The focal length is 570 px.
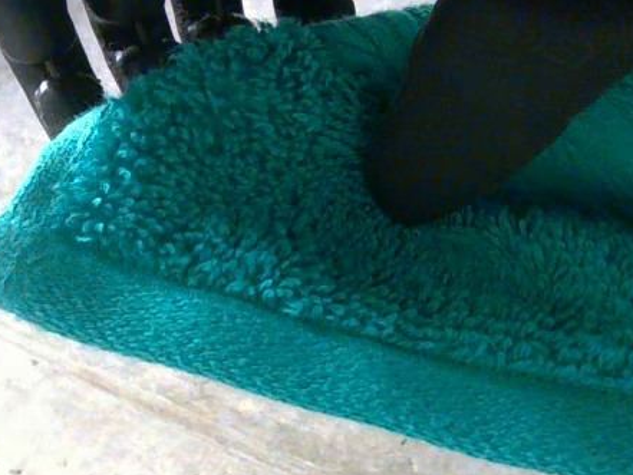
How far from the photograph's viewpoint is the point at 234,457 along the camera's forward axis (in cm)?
68.7

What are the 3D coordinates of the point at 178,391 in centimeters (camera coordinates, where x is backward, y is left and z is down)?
(-73.3, 18.2, 20.3)

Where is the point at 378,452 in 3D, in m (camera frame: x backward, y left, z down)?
(-0.686, -0.074, 0.260)

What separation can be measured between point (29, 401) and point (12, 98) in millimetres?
622

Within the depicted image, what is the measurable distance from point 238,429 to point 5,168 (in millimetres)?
632

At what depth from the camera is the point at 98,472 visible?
679mm

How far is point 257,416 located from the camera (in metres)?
0.712

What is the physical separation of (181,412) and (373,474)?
0.252 m

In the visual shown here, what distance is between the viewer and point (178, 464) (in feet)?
2.241

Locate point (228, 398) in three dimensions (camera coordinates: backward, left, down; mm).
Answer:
(-727, 114, 209)

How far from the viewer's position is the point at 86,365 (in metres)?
0.757

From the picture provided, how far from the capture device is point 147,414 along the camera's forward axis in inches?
28.27

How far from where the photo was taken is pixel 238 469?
678 millimetres

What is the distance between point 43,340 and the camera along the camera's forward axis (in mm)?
777

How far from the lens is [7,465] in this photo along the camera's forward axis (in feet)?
2.250
